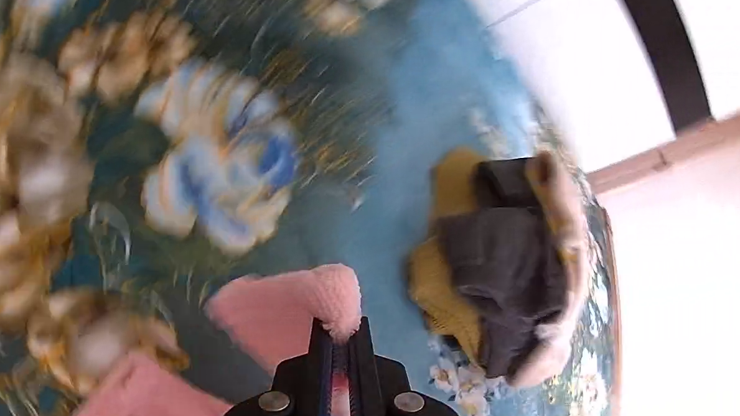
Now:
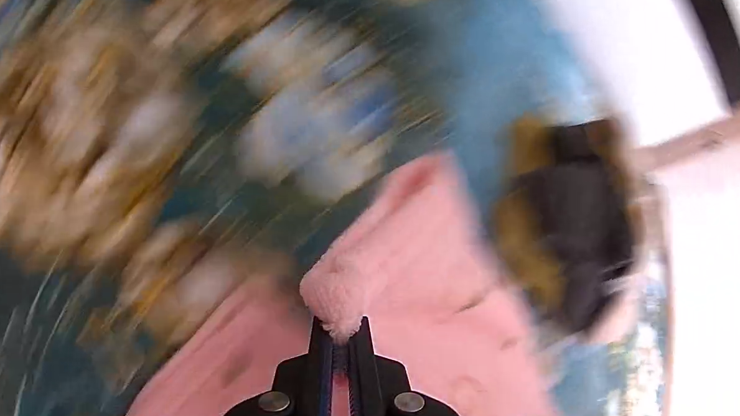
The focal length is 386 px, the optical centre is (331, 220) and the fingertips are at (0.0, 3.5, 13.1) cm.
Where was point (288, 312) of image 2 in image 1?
[181, 373]
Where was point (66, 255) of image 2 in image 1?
out of view
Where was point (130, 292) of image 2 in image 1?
[35, 350]
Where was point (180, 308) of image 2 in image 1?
[79, 367]
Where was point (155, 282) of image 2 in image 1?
[57, 341]
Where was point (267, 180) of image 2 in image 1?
[174, 231]
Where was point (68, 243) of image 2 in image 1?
out of view
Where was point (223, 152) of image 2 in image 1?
[130, 203]
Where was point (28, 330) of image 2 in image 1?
out of view
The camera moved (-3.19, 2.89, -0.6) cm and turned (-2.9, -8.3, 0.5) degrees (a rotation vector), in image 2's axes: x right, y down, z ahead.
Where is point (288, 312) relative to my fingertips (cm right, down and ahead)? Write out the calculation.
In image 1: (181, 373)
Lens distortion: too large to triangulate
Depth by eye ≈ 30.1 cm
Right of the camera ≈ -3.5 cm
Down from the camera ≈ 7.4 cm
Offset = (right, down, depth) − fingertips = (-3.5, 7.4, 30.1) − (0.0, 3.5, 13.1) = (-3.5, 3.9, 17.0) cm
Would closing now pinch that exact spot? no
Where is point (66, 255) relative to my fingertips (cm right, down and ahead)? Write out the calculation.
In image 1: out of view, so can't triangulate
Depth by eye ≈ 22.3 cm
Right of the camera ≈ -18.7 cm
Down from the camera ≈ 2.5 cm
Offset = (right, down, depth) − fingertips = (-18.7, 2.5, 22.3) − (0.0, 3.5, 13.1) = (-18.7, -1.0, 9.2) cm
Would closing now pinch that exact spot? no
